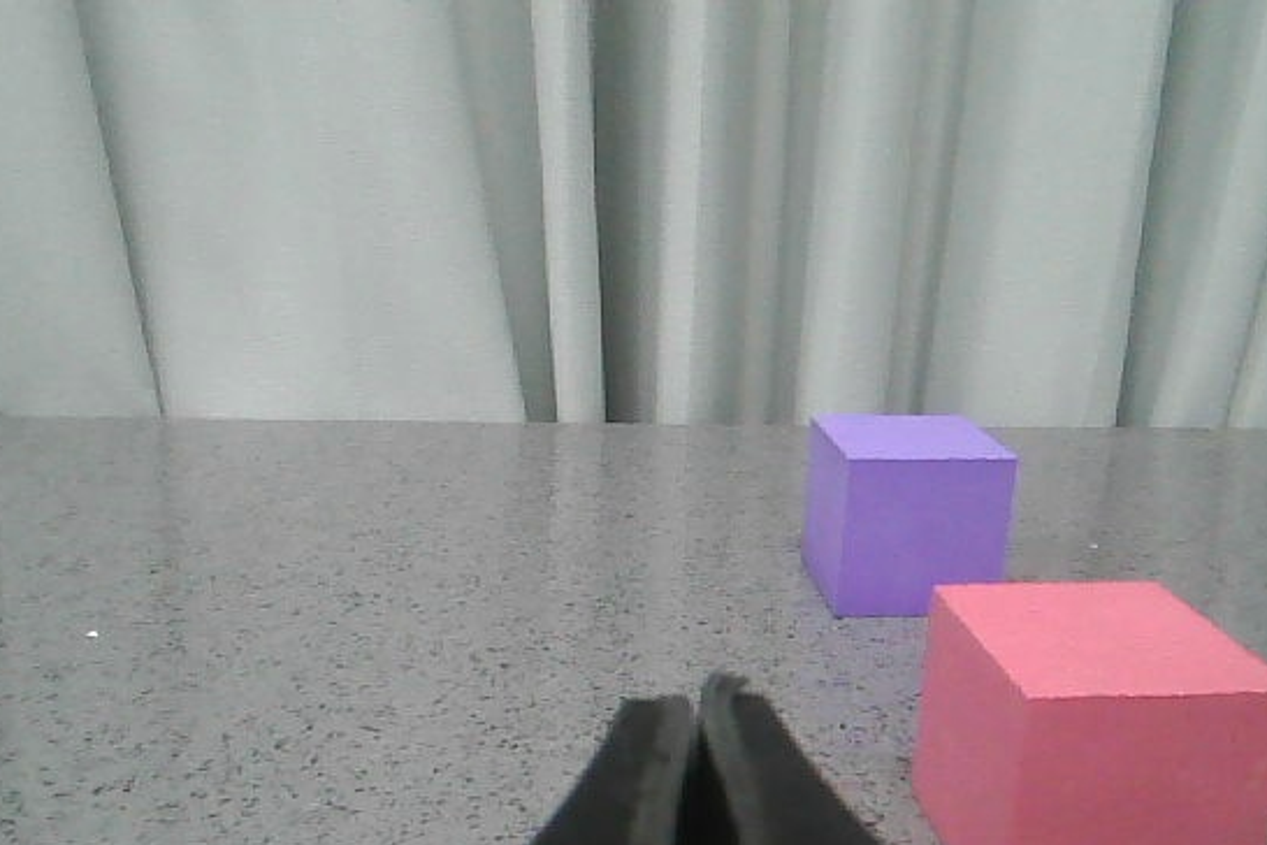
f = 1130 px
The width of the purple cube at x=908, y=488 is 77 mm.
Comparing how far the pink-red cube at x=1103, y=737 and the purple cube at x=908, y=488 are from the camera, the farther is the purple cube.
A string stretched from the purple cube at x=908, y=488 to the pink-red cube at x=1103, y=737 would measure 166 mm.
